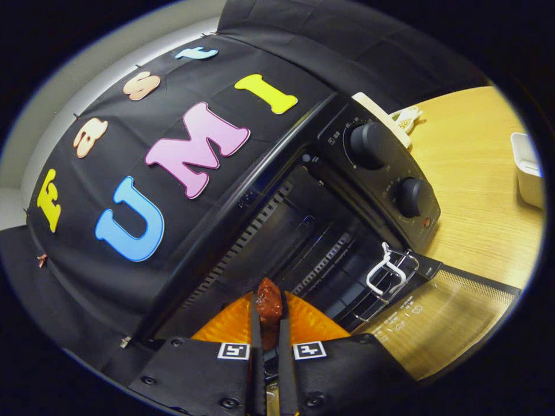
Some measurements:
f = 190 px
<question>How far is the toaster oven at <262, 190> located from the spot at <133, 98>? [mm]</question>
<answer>1062 mm.</answer>
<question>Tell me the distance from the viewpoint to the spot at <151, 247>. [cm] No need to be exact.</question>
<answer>58 cm.</answer>
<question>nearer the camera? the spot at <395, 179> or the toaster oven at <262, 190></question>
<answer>The toaster oven at <262, 190>.</answer>
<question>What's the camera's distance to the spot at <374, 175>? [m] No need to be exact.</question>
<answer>0.11 m.</answer>
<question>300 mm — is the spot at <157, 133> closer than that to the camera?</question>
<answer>No.</answer>
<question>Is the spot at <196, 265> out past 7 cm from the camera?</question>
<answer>Yes.</answer>
